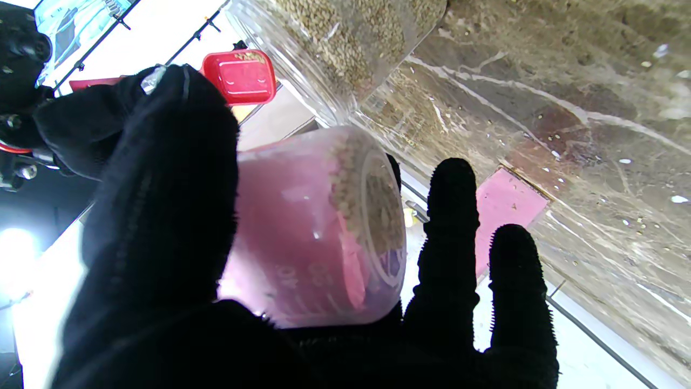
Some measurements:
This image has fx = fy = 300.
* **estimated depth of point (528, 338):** 11.2 cm
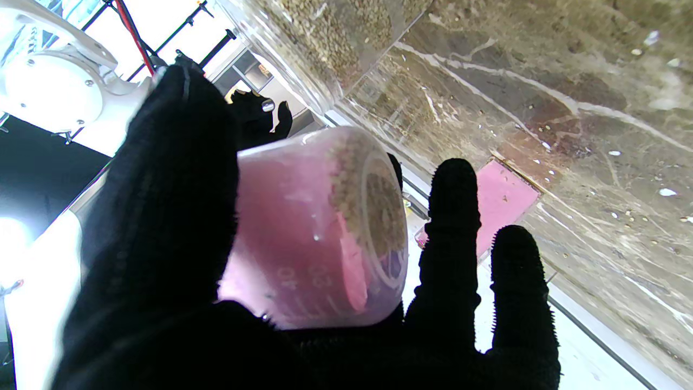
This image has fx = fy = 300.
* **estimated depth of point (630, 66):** 11.2 cm
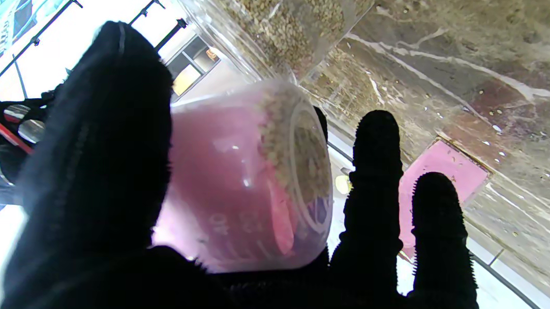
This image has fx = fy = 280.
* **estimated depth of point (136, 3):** 161.3 cm
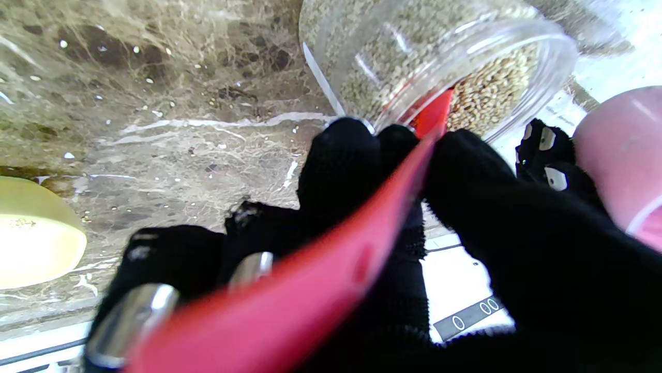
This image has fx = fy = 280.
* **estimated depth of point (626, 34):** 27.3 cm
